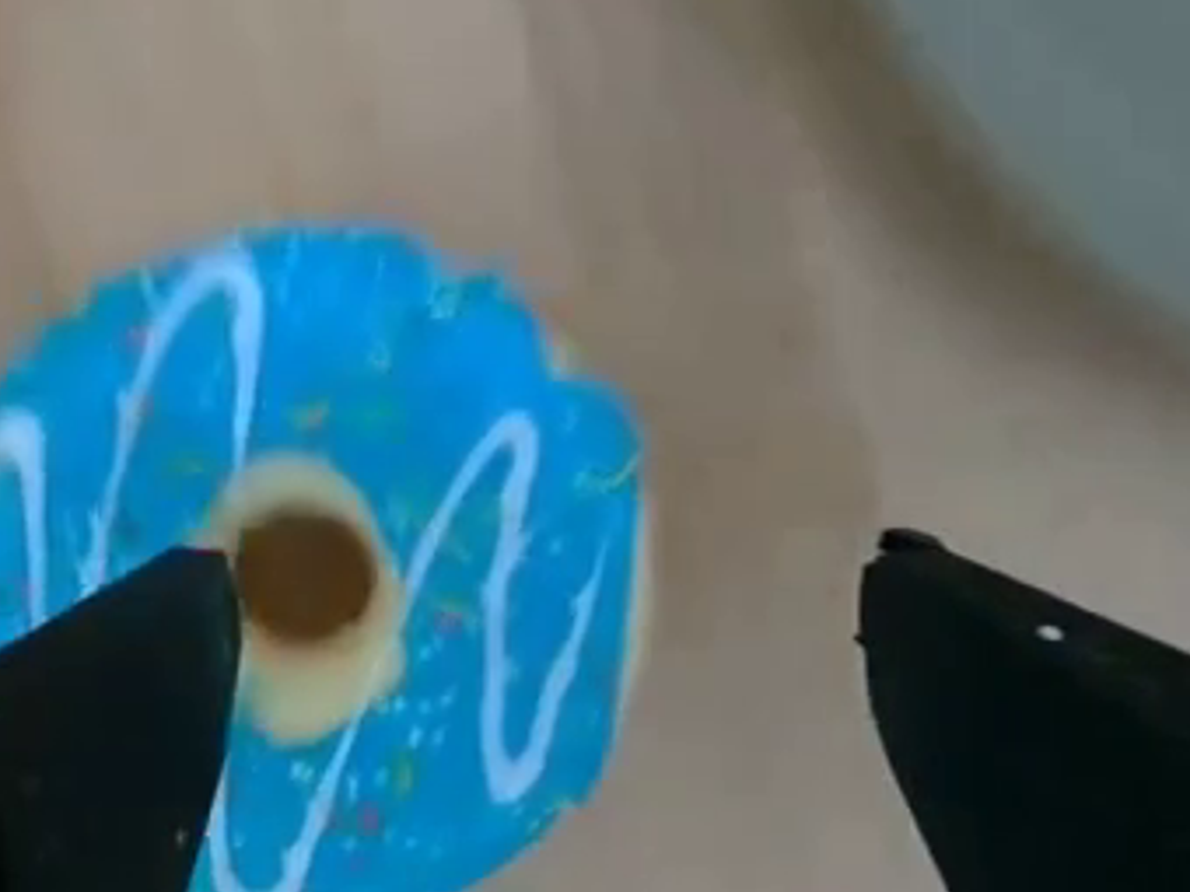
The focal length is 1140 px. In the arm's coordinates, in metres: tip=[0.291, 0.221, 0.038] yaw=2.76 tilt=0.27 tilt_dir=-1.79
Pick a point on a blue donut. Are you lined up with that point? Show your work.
Blue donut: pixel (288, 568)
Going straight down, the gripper lands at: (543, 545)
Gap right in the image: about -0.027 m
Gap up in the image: about -0.002 m
Image right, in the arm's axes = (cos(yaw), sin(yaw)) = (cos(2.76), sin(2.76)) = (-0.928, 0.372)
Image up, in the arm's axes = (-sin(yaw), cos(yaw)) = (-0.372, -0.928)
Move = gap right * image right + gap up * image up = -0.027 * (-0.928, 0.372) + (-0.002) * (-0.372, -0.928) = (0.026, -0.008) m
Target = tip + move = (0.291, 0.221) + (0.026, -0.008) = (0.317, 0.213) m
Distance to move = sqrt(0.026^2 + (-0.008)^2) = 0.027 m
Lined up (within 0.02 m)? 0.027 >= 0.02, so no
